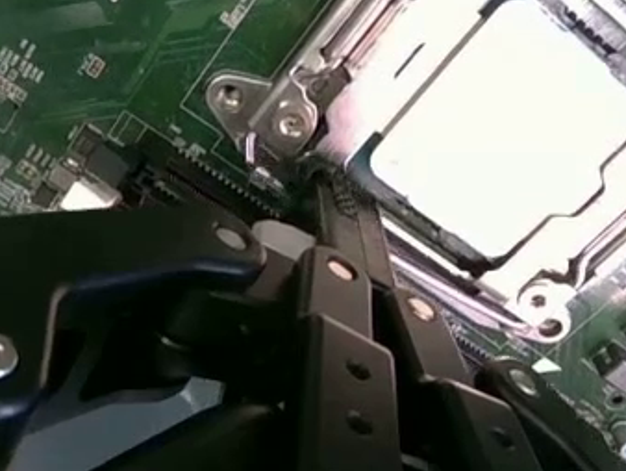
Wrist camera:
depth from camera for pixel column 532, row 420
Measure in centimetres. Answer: Pixel column 532, row 420 appears at a camera distance of 11.3 centimetres.
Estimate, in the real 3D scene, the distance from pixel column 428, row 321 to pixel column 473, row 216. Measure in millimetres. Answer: Pixel column 428, row 321 and pixel column 473, row 216 are 40 millimetres apart.
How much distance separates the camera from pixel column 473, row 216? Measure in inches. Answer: The distance from the camera to pixel column 473, row 216 is 6.1 inches.
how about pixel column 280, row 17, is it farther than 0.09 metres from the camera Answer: yes
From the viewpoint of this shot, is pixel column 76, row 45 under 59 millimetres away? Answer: no
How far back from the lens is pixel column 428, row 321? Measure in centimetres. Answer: The camera sees pixel column 428, row 321 at a depth of 12.4 centimetres.
